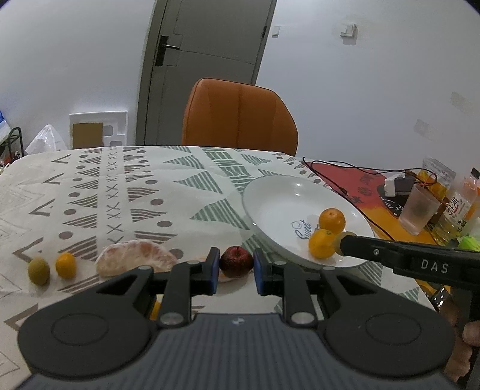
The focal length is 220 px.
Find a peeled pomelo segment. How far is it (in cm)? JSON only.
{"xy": [136, 259], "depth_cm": 19.6}
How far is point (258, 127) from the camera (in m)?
0.819
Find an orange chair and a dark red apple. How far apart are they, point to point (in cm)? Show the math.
Orange chair: pixel (240, 117), depth ~ 78.6 cm
Dark red apple: pixel (237, 260), depth ~ 13.6 cm
Difference in the image plane ~ 34.4 cm
Depth difference = 78.6 - 13.6 = 65.0 cm
Total distance = sqrt(difference in the image plane**2 + depth difference**2) = sqrt(34.4**2 + 65.0**2) = 73.5 cm
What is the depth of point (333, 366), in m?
0.038
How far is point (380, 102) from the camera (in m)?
0.739
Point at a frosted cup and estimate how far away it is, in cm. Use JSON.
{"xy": [418, 210], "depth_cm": 37.9}
